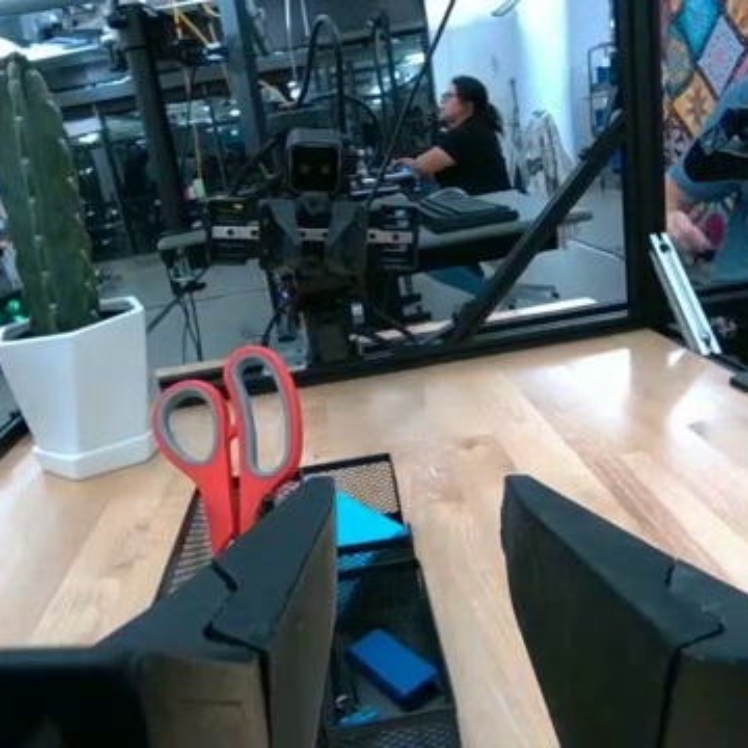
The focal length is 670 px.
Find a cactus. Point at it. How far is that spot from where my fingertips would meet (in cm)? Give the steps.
Where the fingertips would meet: pixel (412, 499), depth ≈ 11.0 cm
Cactus: pixel (28, 138), depth ≈ 57.7 cm
Ahead = object depth − fingertip depth = 57.7 − 11.0 = 46.7 cm
Right of the fingertips ≈ -28.9 cm
Down from the fingertips ≈ -23.0 cm
Straight-line distance = √(ahead² + right² + down²) = √(46.7² + (-28.9)² + (-23.0)²) = 59.5 cm
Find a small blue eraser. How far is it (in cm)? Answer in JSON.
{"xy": [366, 526], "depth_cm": 40.2}
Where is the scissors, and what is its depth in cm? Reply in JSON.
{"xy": [235, 505], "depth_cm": 32.9}
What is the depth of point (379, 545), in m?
0.390
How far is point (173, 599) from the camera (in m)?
0.066
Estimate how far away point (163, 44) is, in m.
1.308
